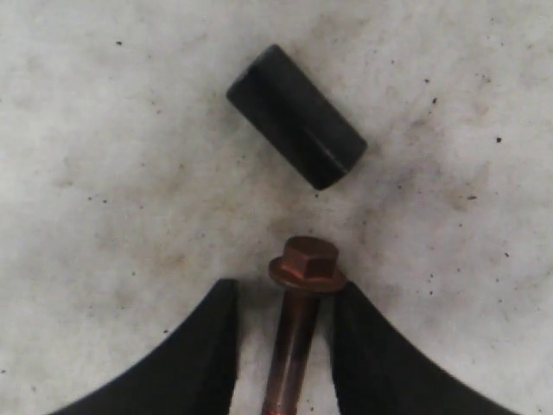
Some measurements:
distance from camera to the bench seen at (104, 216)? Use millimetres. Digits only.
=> 114
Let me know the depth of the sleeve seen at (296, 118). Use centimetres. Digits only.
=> 9.8
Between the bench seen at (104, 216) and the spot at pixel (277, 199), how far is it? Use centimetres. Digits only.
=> 4.6
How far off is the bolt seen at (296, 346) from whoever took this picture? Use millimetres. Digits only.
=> 113
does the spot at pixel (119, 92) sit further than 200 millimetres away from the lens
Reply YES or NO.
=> NO.
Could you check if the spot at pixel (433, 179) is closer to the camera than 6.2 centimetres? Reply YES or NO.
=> NO.
